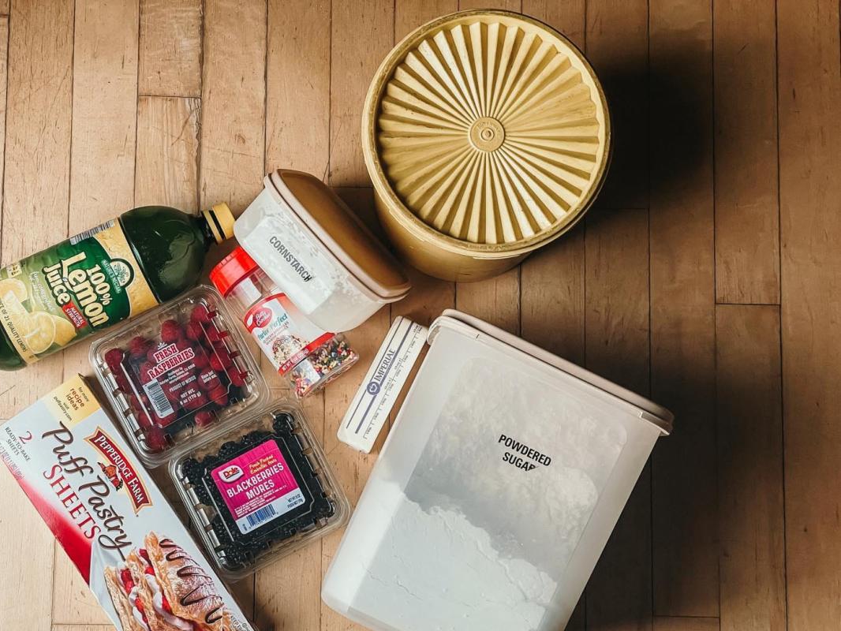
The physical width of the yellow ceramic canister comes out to 18 centimeters.
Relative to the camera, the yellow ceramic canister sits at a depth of 71 centimeters.
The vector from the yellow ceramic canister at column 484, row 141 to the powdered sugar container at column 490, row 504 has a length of 26 centimeters.
